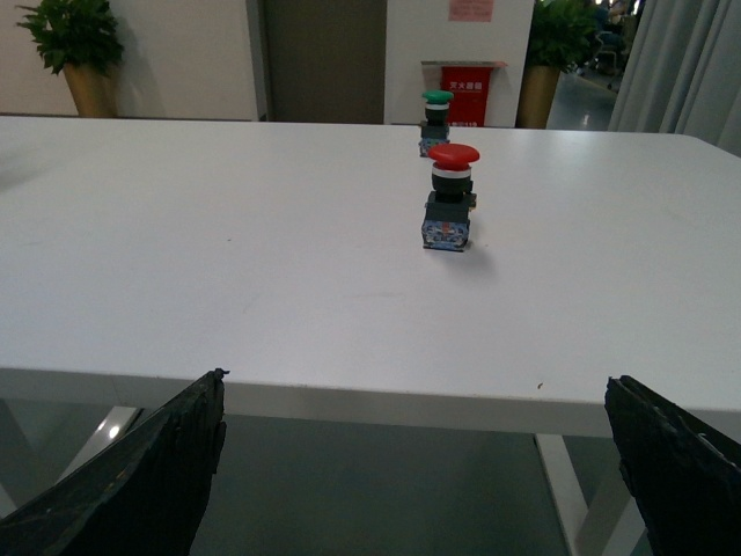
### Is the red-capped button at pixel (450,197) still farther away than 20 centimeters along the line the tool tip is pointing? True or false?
true

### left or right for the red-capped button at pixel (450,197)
right

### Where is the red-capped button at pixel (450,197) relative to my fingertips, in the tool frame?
5.2 centimeters to the right; 4.9 centimeters down; 26.2 centimeters forward

